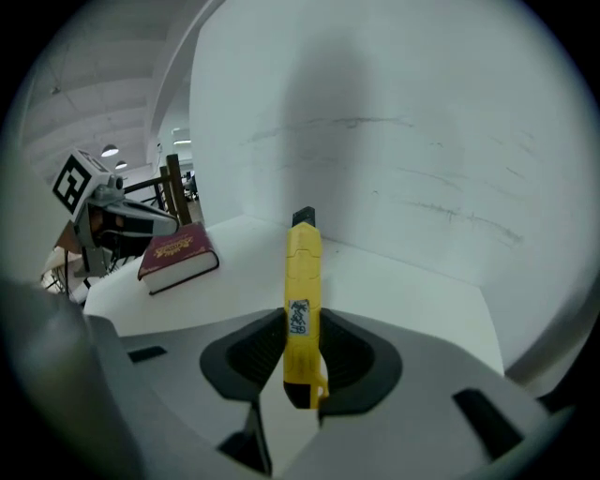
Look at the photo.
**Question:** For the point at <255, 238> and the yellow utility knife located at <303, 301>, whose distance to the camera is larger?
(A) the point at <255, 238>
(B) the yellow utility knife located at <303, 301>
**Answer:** (A) the point at <255, 238>

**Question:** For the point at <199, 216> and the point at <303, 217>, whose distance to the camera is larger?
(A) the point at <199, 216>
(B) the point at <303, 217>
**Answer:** (A) the point at <199, 216>

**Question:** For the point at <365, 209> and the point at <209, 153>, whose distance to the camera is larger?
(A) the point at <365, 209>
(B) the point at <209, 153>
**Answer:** (B) the point at <209, 153>

